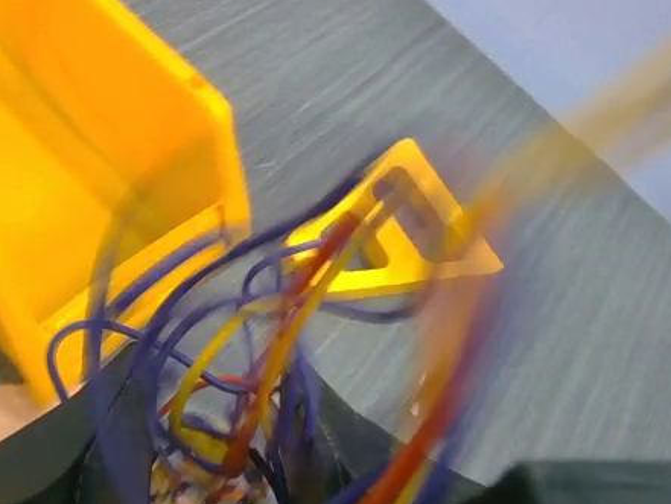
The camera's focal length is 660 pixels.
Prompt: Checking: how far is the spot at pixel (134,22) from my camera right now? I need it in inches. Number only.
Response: 10.5

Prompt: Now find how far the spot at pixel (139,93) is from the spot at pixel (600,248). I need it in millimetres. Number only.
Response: 329

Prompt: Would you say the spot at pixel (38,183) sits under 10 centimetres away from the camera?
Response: No.

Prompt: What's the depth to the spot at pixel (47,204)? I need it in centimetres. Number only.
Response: 28.7

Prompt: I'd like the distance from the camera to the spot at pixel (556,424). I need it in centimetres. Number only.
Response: 37.0

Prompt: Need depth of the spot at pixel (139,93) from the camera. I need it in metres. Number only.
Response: 0.278

